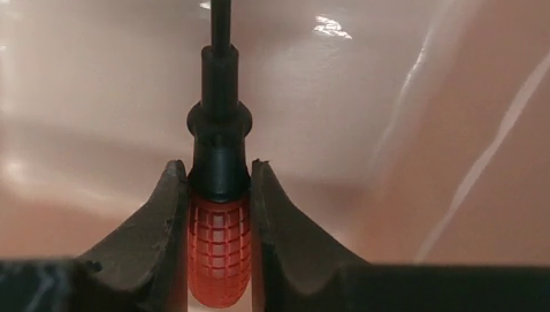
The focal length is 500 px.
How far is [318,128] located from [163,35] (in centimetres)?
7.0

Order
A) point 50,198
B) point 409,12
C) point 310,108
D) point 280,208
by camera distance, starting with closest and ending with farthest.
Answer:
point 280,208 → point 409,12 → point 310,108 → point 50,198

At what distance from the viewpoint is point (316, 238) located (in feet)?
0.298

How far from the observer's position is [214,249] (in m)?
0.136

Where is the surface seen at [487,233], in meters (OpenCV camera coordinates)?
(0.060, 0.022, 0.150)

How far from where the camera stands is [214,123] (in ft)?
0.413

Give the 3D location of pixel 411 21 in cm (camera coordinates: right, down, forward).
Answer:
(4.6, -4.6, 17.1)

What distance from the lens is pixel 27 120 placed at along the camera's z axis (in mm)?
199

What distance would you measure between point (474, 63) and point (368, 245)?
92 millimetres

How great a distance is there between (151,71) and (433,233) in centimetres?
11.6

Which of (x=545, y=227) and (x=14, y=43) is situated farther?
(x=14, y=43)

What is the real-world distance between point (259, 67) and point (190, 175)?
66 millimetres

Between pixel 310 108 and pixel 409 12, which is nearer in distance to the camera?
pixel 409 12

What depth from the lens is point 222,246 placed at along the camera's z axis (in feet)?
0.445

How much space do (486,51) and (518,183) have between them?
0.043 meters

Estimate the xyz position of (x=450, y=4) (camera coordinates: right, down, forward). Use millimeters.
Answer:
(58, -51, 167)

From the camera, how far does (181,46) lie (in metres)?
0.177

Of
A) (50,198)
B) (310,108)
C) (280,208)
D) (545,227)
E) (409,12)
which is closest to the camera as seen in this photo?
(280,208)

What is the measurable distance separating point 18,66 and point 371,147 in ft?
0.470

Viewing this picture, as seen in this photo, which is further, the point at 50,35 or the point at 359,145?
the point at 359,145

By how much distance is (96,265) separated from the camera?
0.245 ft

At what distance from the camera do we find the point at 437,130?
178mm

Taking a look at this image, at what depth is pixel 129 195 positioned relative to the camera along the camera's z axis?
221 mm
